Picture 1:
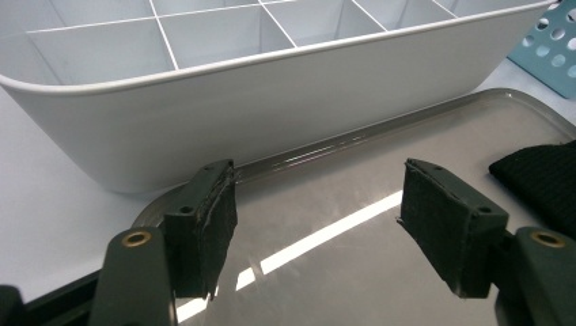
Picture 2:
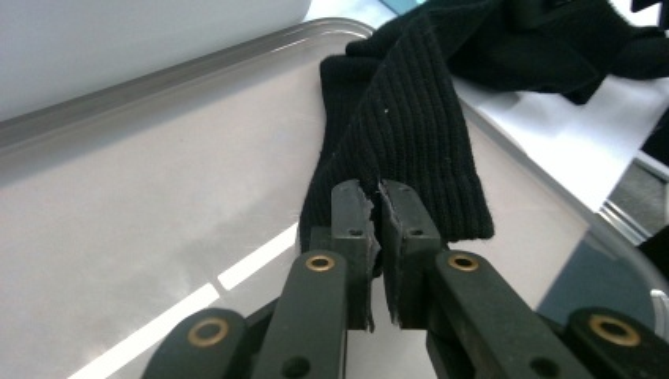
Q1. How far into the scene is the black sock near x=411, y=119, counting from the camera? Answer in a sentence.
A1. It's about 9.8 cm away.

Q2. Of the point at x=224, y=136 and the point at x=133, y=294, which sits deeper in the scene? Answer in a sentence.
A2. It's the point at x=224, y=136.

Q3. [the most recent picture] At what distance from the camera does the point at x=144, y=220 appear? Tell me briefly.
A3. Roughly 12.5 cm.

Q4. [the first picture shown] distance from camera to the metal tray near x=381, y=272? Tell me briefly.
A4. 14.8 cm, roughly.

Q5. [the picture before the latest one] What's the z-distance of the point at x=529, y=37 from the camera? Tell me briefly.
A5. About 26.0 cm.

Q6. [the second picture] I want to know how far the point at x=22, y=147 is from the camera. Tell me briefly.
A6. Approximately 12.8 cm.

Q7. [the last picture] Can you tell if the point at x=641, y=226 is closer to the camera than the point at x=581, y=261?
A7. No.

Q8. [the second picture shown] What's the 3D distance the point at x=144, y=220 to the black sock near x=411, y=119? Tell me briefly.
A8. About 10.1 cm, straight-line.

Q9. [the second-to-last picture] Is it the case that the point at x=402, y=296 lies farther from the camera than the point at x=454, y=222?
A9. Yes.

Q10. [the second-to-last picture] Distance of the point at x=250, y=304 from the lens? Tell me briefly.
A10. Around 13.2 cm.

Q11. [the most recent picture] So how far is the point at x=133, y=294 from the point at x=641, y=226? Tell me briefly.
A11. About 145.8 cm apart.

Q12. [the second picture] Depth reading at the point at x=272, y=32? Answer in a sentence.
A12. It's about 18.6 cm away.

